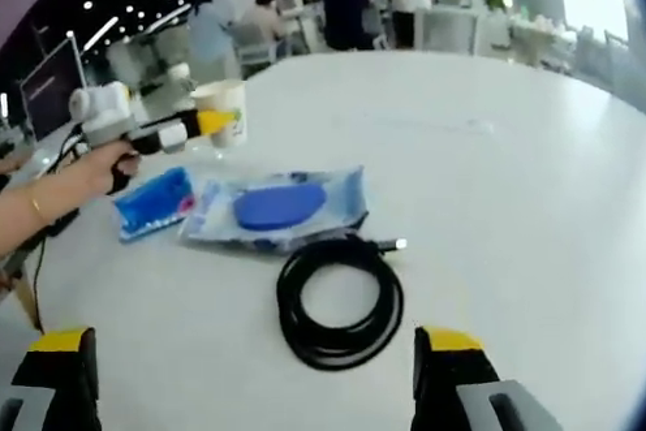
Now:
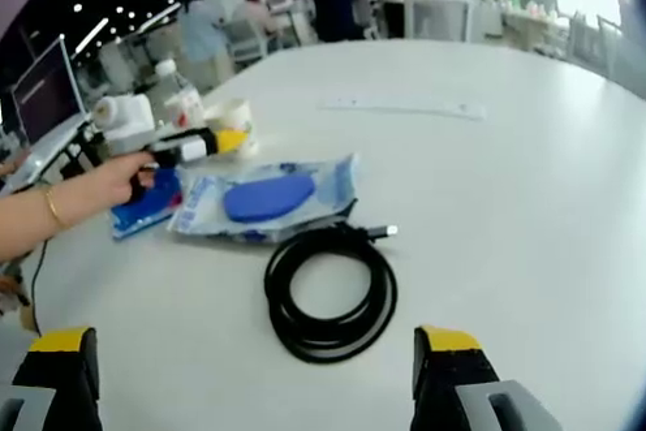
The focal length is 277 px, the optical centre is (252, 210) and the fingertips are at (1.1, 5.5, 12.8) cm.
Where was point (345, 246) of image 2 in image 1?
[355, 258]
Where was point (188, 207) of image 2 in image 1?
[199, 212]
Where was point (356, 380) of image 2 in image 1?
[361, 388]
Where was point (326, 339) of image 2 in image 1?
[334, 347]
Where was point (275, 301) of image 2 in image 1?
[286, 308]
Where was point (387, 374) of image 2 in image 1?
[392, 382]
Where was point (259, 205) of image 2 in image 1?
[271, 213]
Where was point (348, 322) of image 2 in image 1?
[356, 331]
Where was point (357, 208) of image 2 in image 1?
[367, 221]
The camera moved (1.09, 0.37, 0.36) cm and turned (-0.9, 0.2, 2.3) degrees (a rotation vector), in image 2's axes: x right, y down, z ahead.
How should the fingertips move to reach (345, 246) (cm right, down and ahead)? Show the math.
In image 1: (355, 258)
Lens distortion: too large to triangulate
Estimated depth: about 22.5 cm
Right of the camera: about 7.9 cm
Down from the camera: about 3.1 cm
From the fingertips = (right, down, depth) - fingertips = (7.9, 3.1, 22.5) - (1.1, 5.5, 12.8) = (6.8, -2.4, 9.7) cm
Between the fingers? no
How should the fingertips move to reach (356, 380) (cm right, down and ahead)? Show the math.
In image 1: (361, 388)
Lens distortion: too large to triangulate
Estimated depth: about 14.9 cm
Right of the camera: about 6.8 cm
Down from the camera: about 11.3 cm
From the fingertips = (right, down, depth) - fingertips = (6.8, 11.3, 14.9) - (1.1, 5.5, 12.8) = (5.7, 5.8, 2.1) cm
Between the fingers? no
